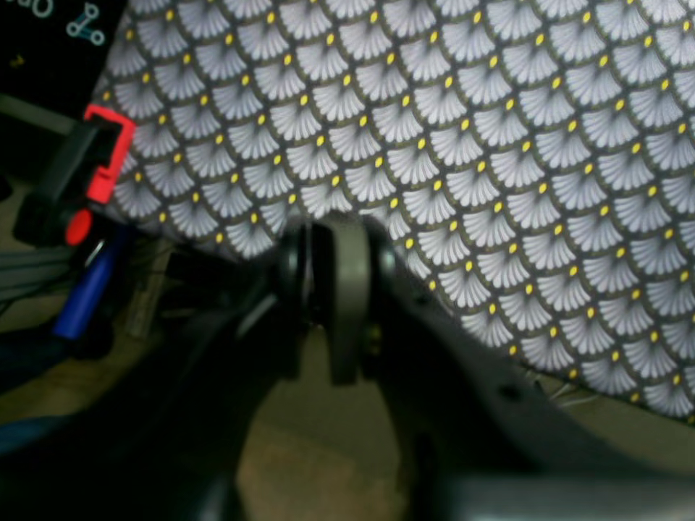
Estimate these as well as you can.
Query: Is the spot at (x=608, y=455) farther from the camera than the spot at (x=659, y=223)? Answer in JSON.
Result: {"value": false}
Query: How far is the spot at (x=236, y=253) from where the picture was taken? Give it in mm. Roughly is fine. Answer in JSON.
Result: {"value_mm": 245}
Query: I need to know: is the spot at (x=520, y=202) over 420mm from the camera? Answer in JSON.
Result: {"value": false}
